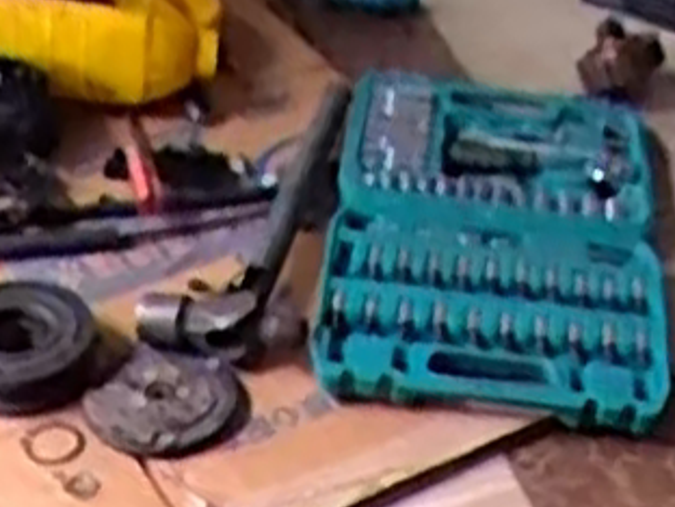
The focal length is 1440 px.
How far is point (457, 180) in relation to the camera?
3.654 ft

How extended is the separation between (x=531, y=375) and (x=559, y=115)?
270 mm

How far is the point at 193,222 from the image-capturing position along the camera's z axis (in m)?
1.11

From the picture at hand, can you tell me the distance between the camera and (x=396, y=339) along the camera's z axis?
3.262 ft

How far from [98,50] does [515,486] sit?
0.48 m

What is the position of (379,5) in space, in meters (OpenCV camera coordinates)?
(0.038, -0.224, 1.317)

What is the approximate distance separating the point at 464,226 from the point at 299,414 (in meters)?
0.20

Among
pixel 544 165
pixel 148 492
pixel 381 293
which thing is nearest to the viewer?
pixel 148 492

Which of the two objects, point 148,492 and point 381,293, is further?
point 381,293

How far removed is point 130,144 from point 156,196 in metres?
0.08

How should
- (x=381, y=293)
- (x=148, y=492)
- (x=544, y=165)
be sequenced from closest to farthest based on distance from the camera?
(x=148, y=492)
(x=381, y=293)
(x=544, y=165)

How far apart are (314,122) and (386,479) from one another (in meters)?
0.34

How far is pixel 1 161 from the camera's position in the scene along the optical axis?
3.710ft

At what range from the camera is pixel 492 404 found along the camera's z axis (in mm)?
978

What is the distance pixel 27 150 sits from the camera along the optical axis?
1136 millimetres

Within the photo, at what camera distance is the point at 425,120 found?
45.40 inches

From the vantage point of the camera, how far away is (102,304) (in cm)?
102.1

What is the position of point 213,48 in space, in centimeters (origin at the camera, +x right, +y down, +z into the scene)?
(-10.0, -16.5, 118.2)

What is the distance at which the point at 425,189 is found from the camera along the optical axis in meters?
1.10

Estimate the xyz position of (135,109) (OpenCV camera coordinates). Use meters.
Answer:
(-0.164, -0.117, 1.188)

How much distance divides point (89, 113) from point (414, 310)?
1.111ft

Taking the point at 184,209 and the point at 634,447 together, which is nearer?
the point at 634,447

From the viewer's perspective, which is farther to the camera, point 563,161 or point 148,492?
point 563,161
